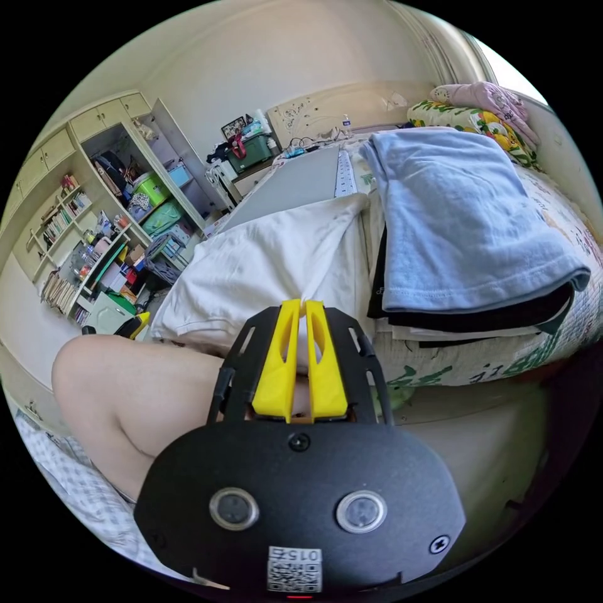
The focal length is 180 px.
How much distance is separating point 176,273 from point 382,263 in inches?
92.93

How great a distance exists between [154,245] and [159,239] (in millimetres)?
88

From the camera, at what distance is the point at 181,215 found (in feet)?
6.766

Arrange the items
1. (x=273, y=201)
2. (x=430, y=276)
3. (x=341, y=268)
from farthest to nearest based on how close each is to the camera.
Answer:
(x=273, y=201), (x=341, y=268), (x=430, y=276)

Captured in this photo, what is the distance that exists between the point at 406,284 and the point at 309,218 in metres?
0.296

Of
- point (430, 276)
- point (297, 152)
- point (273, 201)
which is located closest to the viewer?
point (430, 276)

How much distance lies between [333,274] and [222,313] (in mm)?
200

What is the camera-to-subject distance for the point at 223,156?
5.469 ft

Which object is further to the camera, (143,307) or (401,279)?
(143,307)

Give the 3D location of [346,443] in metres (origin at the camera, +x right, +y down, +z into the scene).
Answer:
(0.013, 0.041, 0.044)

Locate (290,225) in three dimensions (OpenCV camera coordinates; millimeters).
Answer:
(-31, -194, 391)

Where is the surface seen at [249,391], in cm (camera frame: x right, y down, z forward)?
(-2.2, 3.3, 6.4)

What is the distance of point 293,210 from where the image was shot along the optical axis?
1.454ft

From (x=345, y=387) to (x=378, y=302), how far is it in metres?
0.159

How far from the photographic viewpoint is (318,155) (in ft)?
3.304

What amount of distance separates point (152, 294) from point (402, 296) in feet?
10.021

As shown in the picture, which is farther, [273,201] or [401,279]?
[273,201]

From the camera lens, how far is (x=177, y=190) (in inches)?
71.17

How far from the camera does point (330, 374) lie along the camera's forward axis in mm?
71

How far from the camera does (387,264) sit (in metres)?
0.193

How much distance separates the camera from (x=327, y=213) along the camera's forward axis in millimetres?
370

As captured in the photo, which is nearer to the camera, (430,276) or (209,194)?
(430,276)

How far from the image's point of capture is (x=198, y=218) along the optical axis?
223.2cm
